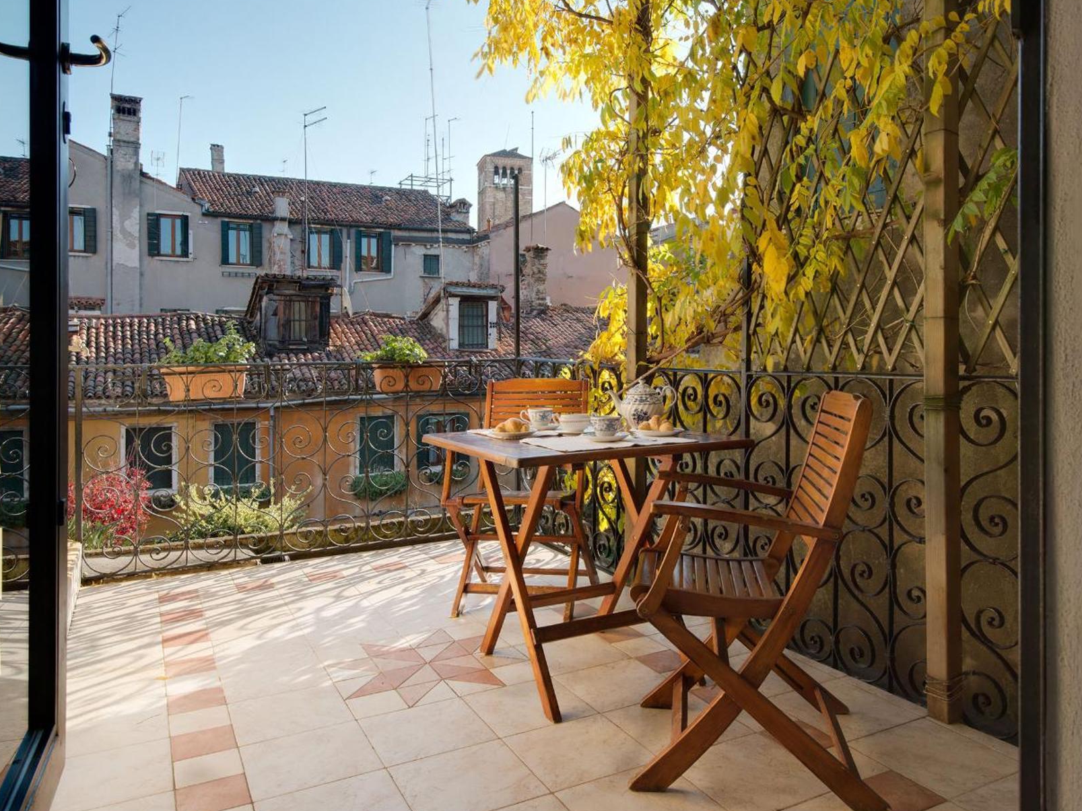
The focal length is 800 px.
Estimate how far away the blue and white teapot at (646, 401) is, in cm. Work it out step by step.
Edge pixels: (620, 415), (670, 386)
Actual span ~ 22.8 cm
Apparent span = sqrt((670 - 620)**2 + (415 - 386)**2) = 58 px
Depth = focal length * actual span / apparent span = 800 * 22.8 / 58 = 314.5 cm
